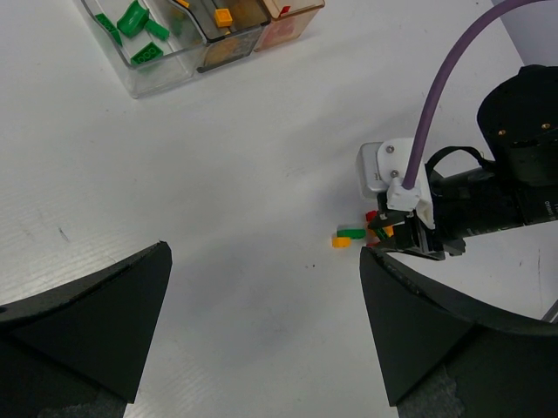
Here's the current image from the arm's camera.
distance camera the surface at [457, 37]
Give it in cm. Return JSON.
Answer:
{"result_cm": 57.9}
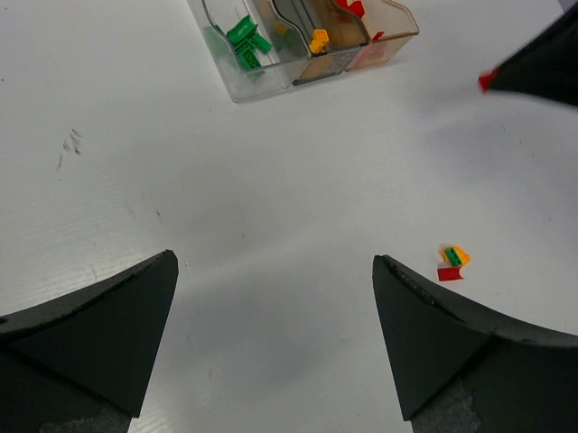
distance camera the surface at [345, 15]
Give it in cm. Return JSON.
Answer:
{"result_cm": 41.7}
